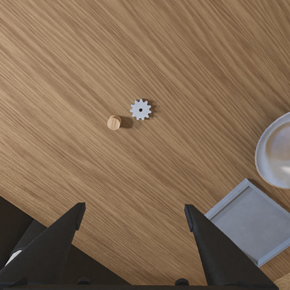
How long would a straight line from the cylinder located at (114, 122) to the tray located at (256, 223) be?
approx. 386 mm
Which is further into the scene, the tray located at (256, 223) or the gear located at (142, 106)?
the tray
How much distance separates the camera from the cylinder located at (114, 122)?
approx. 388 mm
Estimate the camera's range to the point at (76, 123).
approx. 411 mm
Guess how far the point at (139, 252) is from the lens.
approx. 534 mm
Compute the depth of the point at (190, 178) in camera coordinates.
approx. 454 mm
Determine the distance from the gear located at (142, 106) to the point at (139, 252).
approx. 362 mm
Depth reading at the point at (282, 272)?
approx. 553 mm
